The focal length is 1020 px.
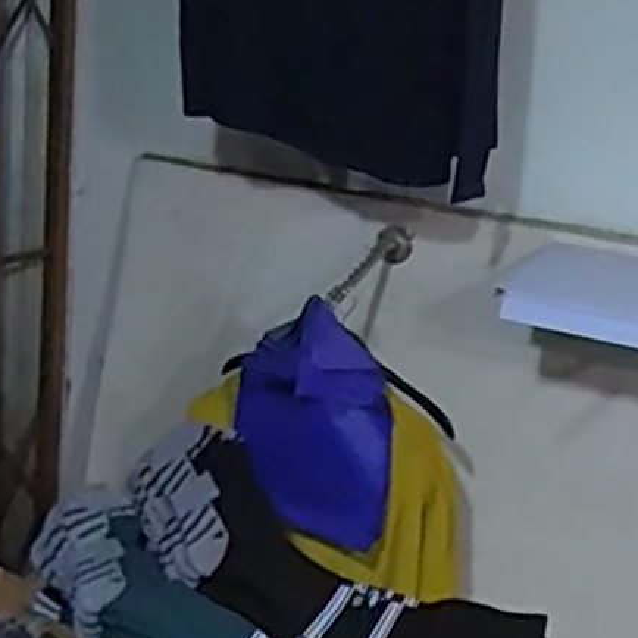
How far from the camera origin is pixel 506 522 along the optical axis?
1641 millimetres

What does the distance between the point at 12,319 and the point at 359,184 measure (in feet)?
2.685

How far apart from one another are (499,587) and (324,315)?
0.559m

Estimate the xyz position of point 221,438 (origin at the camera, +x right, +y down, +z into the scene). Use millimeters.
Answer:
(-112, 139, 1252)

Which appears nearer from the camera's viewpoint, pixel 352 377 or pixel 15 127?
pixel 352 377

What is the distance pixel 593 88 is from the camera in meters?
1.593

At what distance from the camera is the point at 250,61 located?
61.65 inches

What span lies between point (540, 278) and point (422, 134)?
31.2 centimetres

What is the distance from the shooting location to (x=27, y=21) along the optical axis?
197.6 cm

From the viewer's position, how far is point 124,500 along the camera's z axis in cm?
121.3

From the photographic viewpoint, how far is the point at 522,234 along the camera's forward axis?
1.674 metres

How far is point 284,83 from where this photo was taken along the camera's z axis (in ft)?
5.300

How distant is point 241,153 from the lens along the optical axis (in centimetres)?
188.1

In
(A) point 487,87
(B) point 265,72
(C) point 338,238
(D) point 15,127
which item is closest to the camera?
(A) point 487,87

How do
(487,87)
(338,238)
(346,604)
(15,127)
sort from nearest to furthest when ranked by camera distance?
1. (346,604)
2. (487,87)
3. (338,238)
4. (15,127)

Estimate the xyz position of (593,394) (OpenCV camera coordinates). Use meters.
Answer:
(0.428, 0.117, 1.561)

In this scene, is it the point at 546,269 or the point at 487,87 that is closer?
the point at 487,87

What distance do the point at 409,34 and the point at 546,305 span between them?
1.600ft

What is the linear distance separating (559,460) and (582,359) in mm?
165

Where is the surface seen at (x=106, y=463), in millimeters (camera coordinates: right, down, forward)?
(-386, 262, 1991)

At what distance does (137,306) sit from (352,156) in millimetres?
568

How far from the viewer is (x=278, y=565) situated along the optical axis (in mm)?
1345

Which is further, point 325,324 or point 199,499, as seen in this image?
point 325,324
